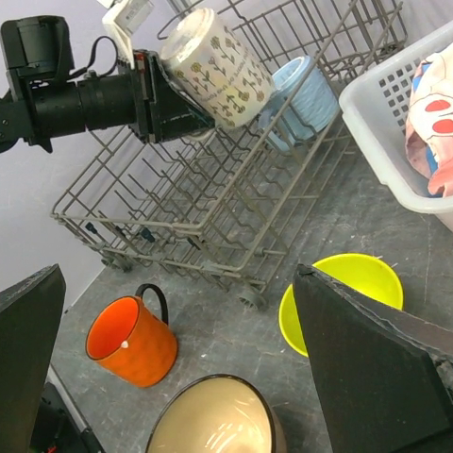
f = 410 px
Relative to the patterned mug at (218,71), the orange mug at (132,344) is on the left in the image.
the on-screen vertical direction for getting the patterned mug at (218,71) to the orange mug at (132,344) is down
